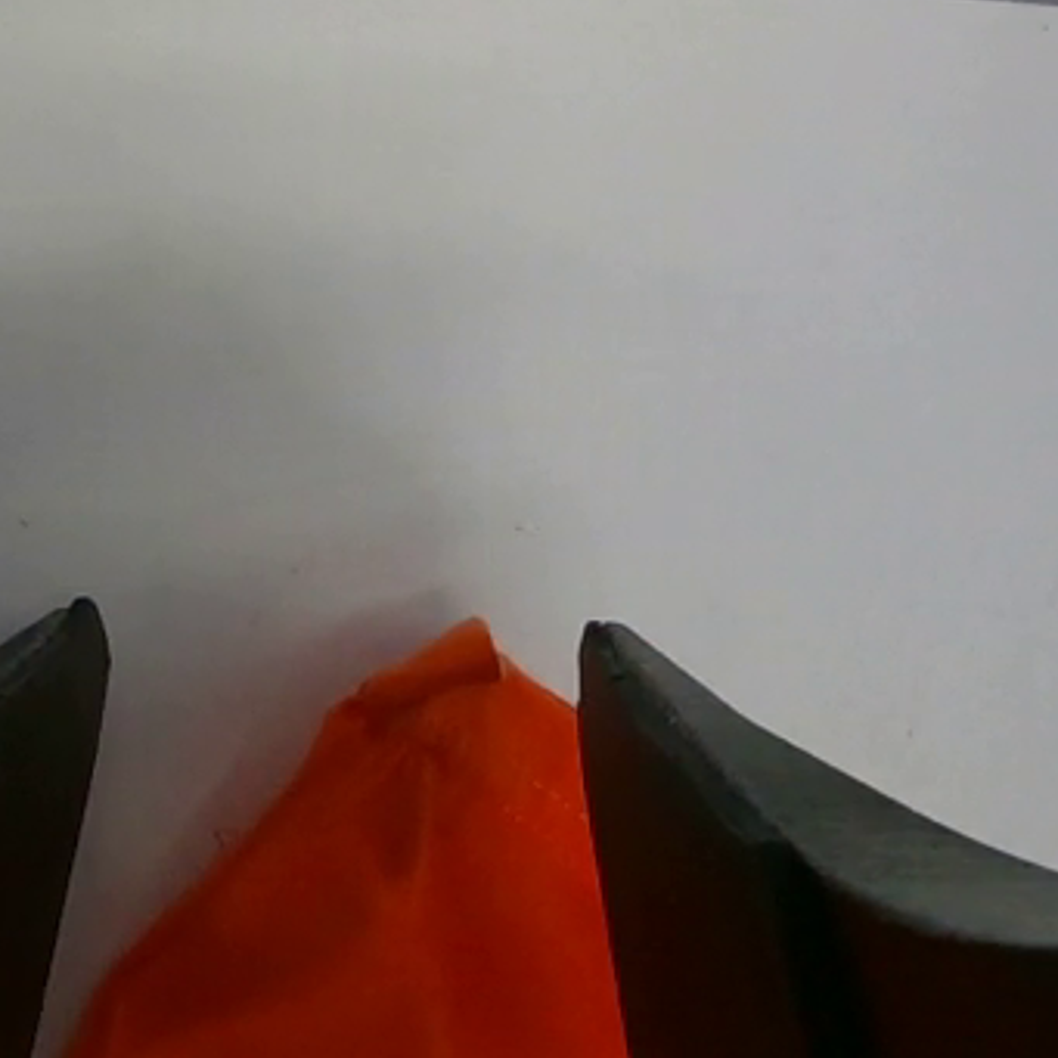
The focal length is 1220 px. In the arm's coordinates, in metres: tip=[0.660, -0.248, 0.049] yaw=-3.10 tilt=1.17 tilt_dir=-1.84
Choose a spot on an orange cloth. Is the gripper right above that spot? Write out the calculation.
Orange cloth: at (361, 1034)
Where the gripper would land: (242, 650)
Error right in the image ≈ 0.019 m
Error up in the image ≈ -0.053 m
Image right, in the arm's axes = (cos(yaw), sin(yaw)) = (cos(-3.10), sin(-3.10)) = (-0.999, -0.042)
Image up, in the arm's axes = (-sin(yaw), cos(yaw)) = (0.042, -0.999)
Move = error right × image right + error up × image up = 0.019 × (-0.999, -0.042) + (-0.053) × (0.042, -0.999) = (-0.021, 0.052) m
New position = tip + move = (0.660, -0.248) + (-0.021, 0.052) = (0.639, -0.196) m
Length of the move = √((-0.021)² + 0.052²) = 0.056 m
Lined up (within 0.02 m)? 0.056 ≥ 0.02, so no
